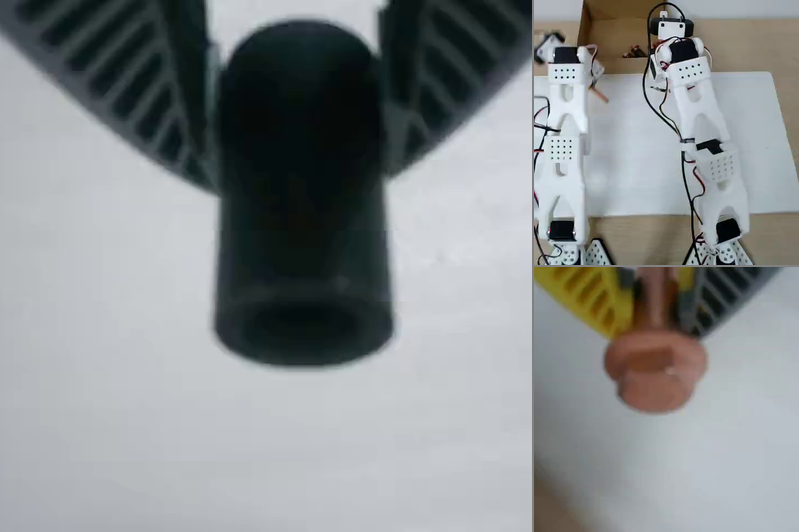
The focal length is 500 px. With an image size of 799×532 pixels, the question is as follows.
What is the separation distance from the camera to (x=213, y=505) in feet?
0.81

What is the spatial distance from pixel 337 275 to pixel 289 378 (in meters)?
0.15

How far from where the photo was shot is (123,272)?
0.22m

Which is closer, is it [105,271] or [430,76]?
[430,76]

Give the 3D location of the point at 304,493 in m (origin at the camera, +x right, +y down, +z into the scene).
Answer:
(0.018, 0.106, 0.238)

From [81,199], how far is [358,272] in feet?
0.53

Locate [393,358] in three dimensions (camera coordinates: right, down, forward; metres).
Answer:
(0.053, 0.038, 0.211)

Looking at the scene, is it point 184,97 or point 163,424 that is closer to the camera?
point 184,97

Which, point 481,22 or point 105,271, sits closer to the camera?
point 481,22

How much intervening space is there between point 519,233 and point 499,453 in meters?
0.10

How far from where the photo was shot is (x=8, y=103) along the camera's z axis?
0.20m

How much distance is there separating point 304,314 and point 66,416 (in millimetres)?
189

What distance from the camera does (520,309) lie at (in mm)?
197

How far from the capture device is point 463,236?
19.2 cm

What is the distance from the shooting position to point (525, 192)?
0.18 meters

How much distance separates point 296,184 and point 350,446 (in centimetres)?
16.9

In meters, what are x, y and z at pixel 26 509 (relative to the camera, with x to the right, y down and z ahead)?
(-0.129, 0.131, 0.269)

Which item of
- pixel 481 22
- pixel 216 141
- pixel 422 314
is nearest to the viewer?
pixel 481 22

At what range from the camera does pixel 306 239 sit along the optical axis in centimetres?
8.4

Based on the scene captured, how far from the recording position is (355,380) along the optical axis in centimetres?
21.6

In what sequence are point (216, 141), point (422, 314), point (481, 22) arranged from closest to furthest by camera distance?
point (481, 22)
point (216, 141)
point (422, 314)

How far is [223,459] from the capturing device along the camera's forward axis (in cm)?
23.9

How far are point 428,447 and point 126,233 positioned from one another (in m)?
0.16
